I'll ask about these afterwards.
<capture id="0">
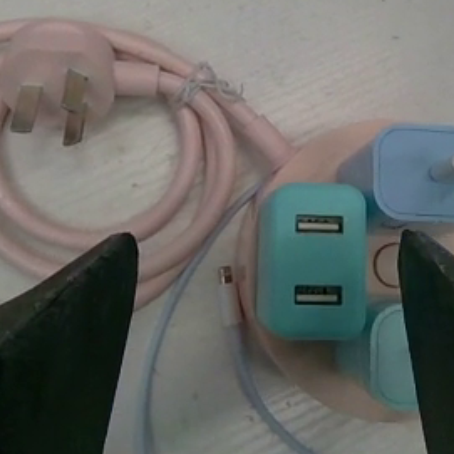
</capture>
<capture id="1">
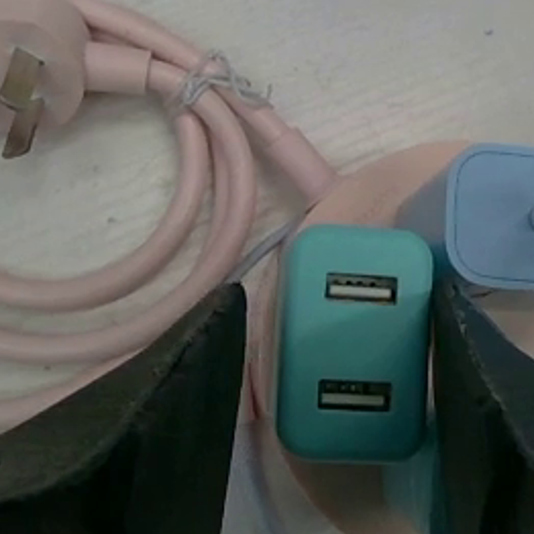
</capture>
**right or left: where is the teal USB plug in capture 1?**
right

